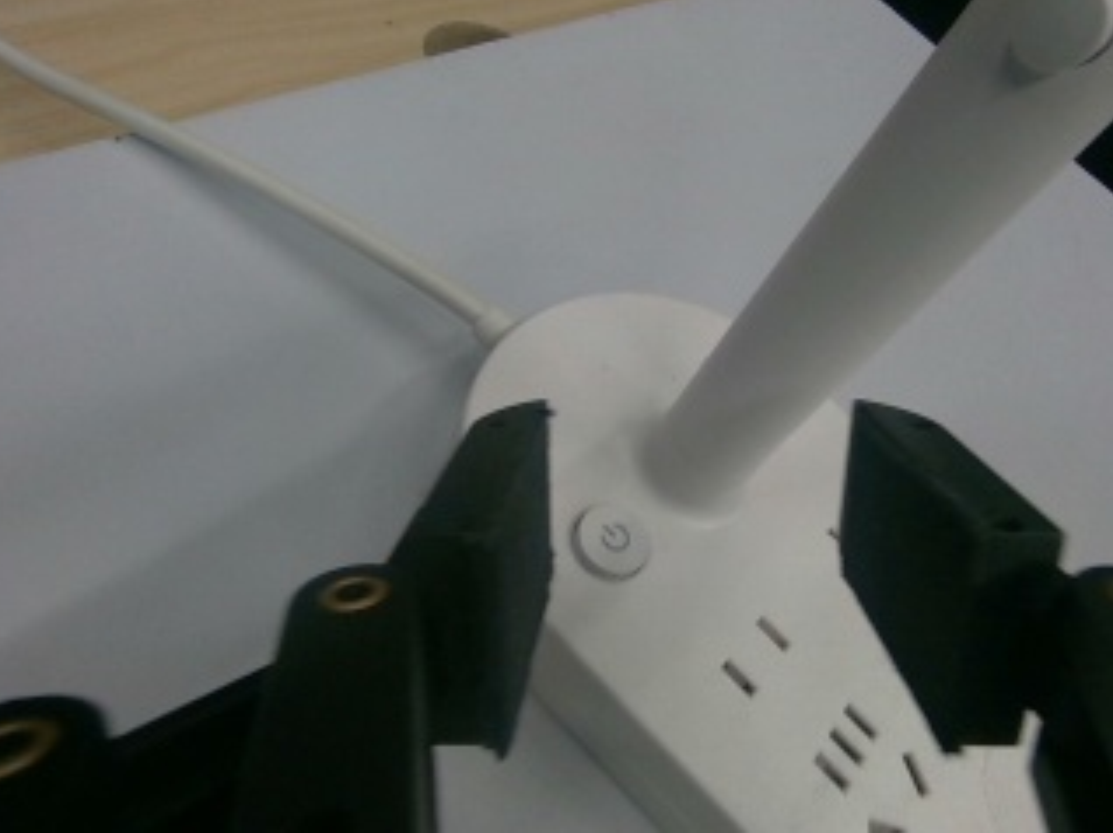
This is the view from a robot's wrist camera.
- Which one is closer up, the power button at x=614, y=540 or the lamp stem at x=799, y=327?
- The lamp stem
- What's the minimum gripper opening that fits around the power button at x=614, y=540 (inches)?
- About 0.6 inches
